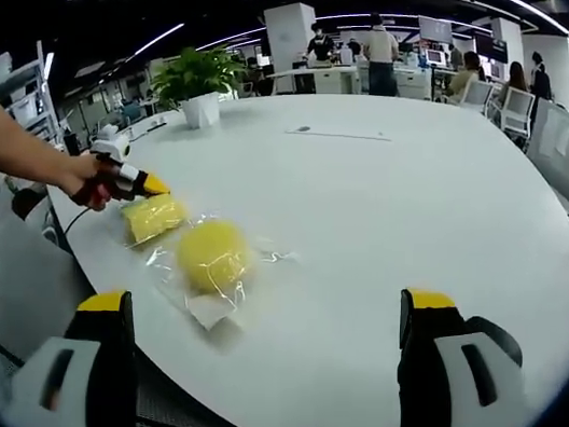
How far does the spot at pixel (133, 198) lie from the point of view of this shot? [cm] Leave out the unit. 35.4
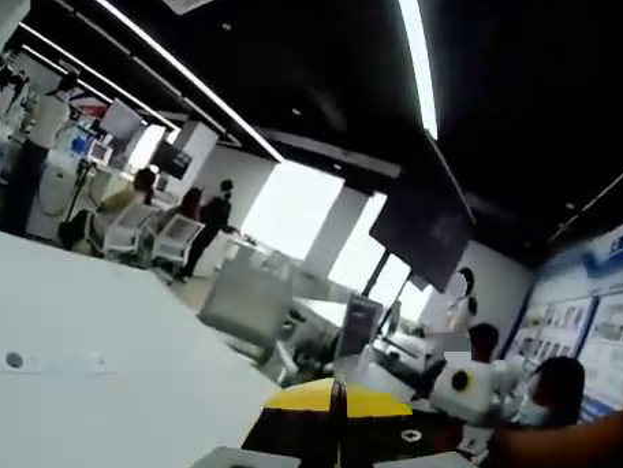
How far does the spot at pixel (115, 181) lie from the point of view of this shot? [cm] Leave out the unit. 406.7
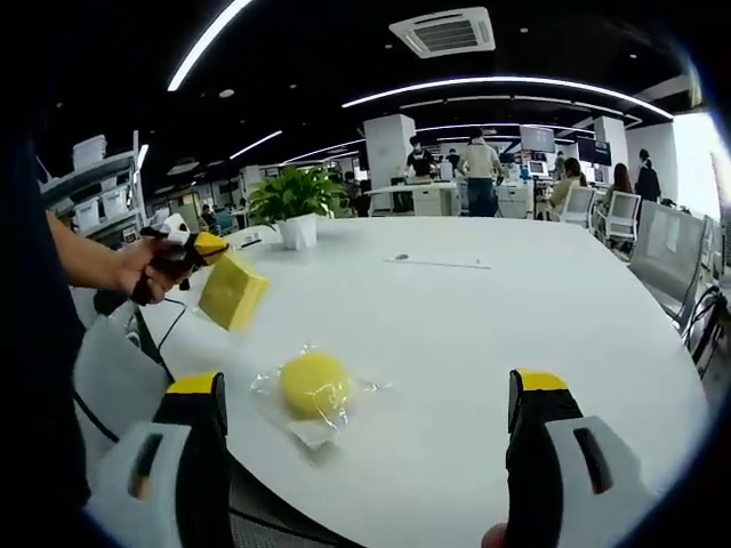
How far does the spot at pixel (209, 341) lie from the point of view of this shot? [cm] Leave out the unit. 38.8
